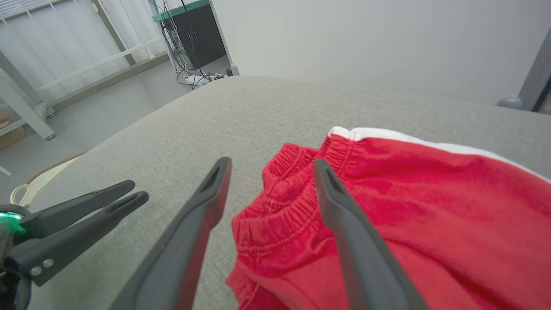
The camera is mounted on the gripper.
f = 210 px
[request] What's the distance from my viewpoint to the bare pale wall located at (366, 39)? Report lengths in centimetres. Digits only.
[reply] 52.2
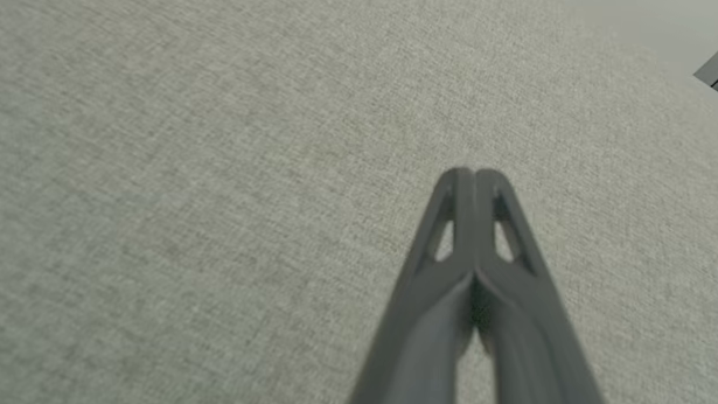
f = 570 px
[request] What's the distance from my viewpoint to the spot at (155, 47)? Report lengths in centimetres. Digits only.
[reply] 19.5
